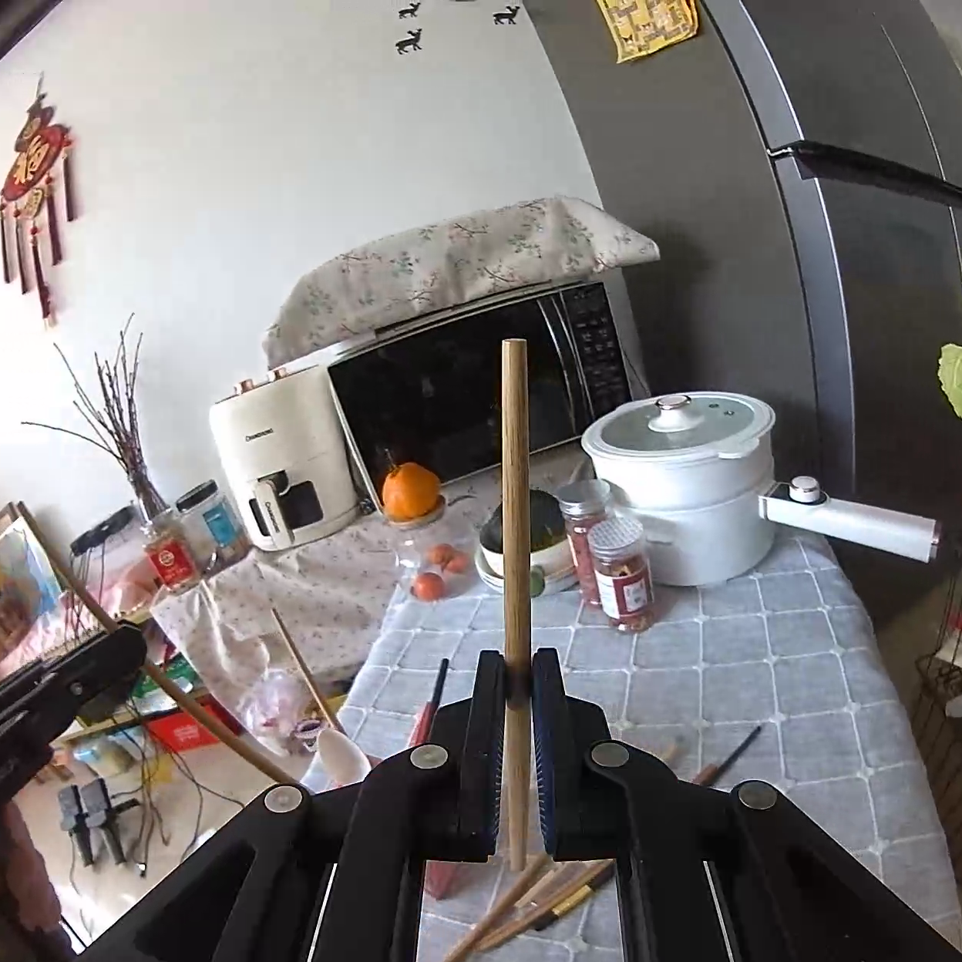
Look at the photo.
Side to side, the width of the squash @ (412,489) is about 7.7cm.
